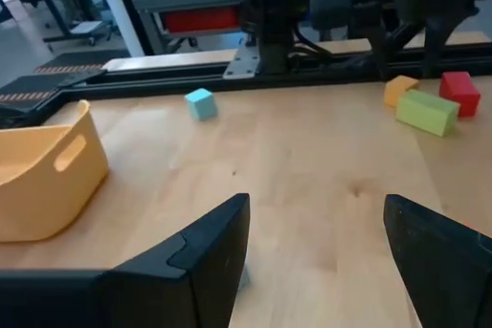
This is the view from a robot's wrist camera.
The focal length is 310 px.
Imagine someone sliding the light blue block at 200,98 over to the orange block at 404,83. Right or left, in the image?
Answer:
Right.
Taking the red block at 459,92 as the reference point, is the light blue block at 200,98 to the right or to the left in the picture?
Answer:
Left.
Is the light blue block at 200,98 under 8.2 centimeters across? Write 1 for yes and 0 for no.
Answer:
1
